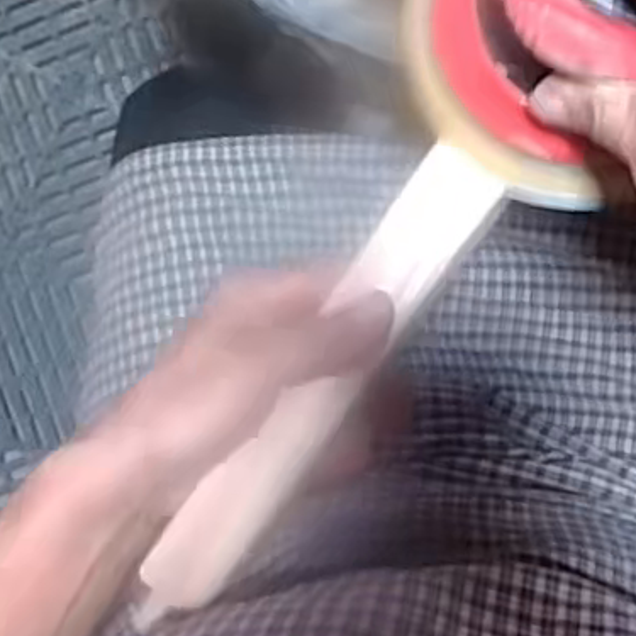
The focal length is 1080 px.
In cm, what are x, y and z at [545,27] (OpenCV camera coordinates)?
(6.2, -7.8, 29.7)

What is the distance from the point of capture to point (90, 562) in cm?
38.4

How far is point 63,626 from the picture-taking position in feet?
1.262

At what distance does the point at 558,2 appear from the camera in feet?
0.961

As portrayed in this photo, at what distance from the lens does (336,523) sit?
44.7cm

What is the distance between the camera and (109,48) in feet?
4.012

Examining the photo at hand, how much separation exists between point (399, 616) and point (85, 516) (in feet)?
0.392

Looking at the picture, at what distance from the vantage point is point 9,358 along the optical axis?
49.50 inches

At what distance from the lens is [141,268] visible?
604mm

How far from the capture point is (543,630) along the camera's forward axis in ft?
1.090

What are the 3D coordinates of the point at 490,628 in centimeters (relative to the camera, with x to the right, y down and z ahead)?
(5.4, 9.7, 33.1)

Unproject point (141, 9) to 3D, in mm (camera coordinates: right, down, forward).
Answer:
(-196, -341, 1220)

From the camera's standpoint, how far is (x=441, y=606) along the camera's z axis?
33.6 cm
